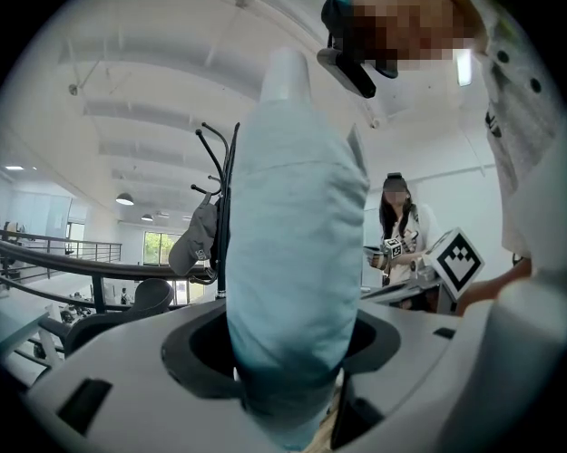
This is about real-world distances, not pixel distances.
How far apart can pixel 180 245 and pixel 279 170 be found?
43.9 centimetres

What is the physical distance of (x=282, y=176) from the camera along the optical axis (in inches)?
2.50

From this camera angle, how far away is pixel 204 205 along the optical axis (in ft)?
1.37

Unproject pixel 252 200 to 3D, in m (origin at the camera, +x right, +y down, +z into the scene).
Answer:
(-0.015, -0.013, 0.067)

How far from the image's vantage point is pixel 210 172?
153.63 inches

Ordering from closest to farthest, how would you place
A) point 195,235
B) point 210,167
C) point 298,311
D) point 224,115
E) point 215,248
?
point 298,311
point 195,235
point 215,248
point 224,115
point 210,167

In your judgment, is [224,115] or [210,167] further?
[210,167]

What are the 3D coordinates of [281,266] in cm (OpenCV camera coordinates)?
(-0.1, 1.8, 5.9)

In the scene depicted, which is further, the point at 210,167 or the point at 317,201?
the point at 210,167

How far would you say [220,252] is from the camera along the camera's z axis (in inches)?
17.54

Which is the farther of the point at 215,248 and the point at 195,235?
the point at 215,248

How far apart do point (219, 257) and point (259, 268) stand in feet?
1.46

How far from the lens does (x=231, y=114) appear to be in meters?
2.31

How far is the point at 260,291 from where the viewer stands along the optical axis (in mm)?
60

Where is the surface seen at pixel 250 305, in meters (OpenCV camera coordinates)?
(-0.016, 0.039, 0.061)

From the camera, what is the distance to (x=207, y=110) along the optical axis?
2.10 meters

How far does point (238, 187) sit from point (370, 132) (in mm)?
3437

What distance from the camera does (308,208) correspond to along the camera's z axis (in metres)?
0.06

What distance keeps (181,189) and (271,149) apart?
5.80 meters

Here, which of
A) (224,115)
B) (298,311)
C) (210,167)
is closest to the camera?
(298,311)

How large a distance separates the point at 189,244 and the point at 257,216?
0.41 metres

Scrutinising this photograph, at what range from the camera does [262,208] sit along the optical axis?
0.211ft

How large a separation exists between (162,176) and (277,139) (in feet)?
17.95
